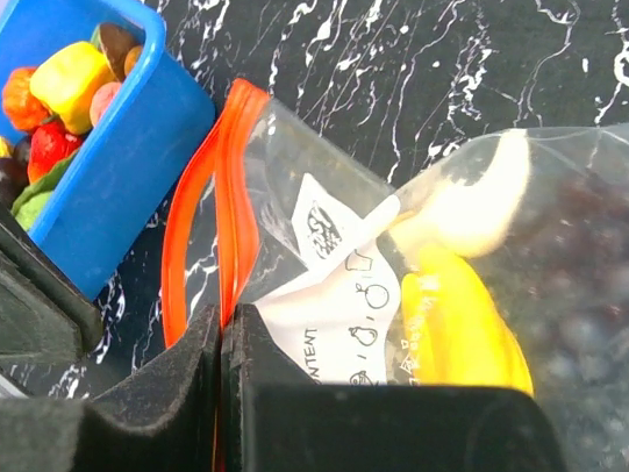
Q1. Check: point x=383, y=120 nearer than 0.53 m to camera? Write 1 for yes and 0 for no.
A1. 1

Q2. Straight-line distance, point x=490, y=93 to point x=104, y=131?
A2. 0.300 m

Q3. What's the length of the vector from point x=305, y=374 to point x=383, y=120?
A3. 0.359 m

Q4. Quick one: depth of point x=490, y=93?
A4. 0.389 m

